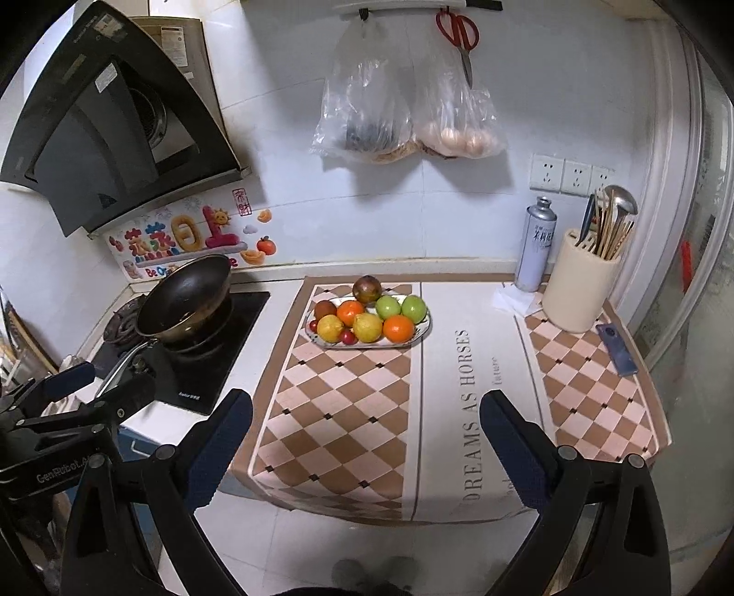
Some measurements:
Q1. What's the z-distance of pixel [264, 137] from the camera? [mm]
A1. ~546 millimeters

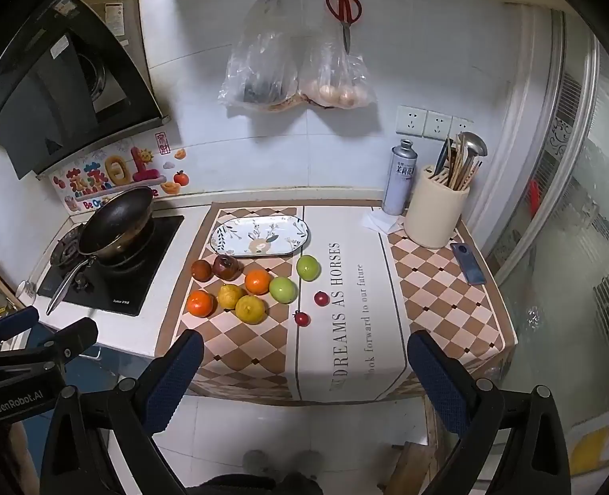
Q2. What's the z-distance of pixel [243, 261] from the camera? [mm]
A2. ~644 millimeters

